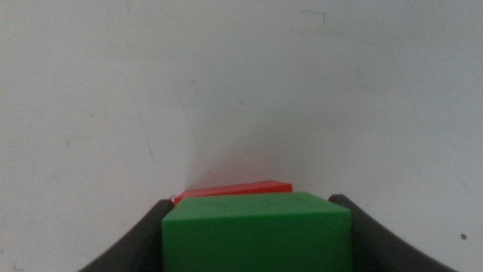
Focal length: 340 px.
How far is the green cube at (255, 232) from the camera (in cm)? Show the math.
Actual size ≈ 5.1 cm
Endpoints: (162, 232), (349, 232)
Size in the image = 349 - 162 = 187 px
Distance = focal length × actual size / size in the image = 340 × 5.1 / 187 = 9.3 cm
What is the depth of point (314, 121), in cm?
19.4
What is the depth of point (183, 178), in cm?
18.7
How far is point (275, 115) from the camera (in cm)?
19.3
